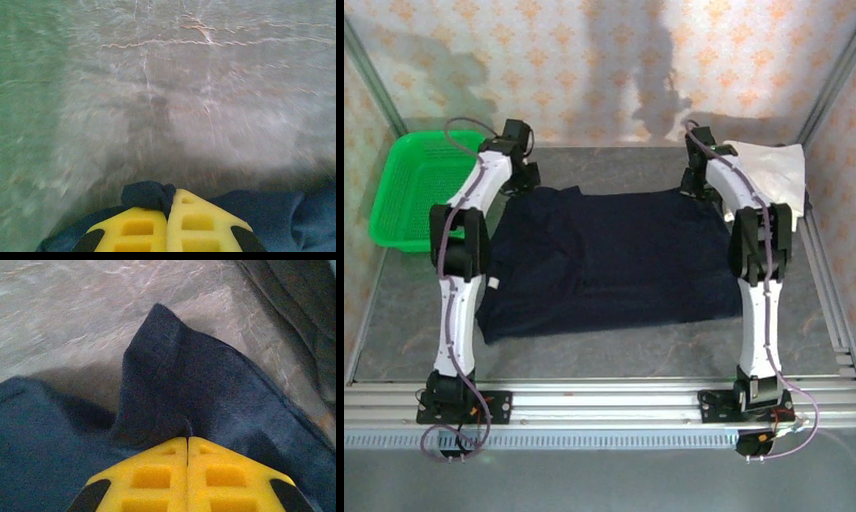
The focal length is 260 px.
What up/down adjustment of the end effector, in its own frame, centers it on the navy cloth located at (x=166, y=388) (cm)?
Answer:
Up by 0.1 cm
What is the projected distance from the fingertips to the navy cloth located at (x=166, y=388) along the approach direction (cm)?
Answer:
About 3.8 cm
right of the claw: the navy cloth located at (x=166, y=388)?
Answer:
No
